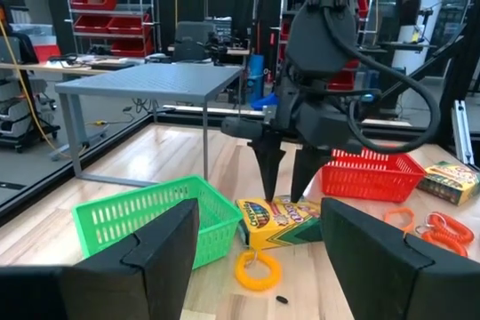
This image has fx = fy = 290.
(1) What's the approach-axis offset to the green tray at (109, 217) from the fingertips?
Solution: About 19.0 centimetres
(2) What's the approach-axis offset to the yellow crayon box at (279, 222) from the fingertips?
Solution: About 20.3 centimetres
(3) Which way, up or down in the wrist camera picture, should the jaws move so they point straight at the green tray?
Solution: Down
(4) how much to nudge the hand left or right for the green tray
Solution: Left by 15.4 centimetres
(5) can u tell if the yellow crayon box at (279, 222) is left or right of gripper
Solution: Right
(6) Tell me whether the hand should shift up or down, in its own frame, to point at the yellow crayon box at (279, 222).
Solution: Down
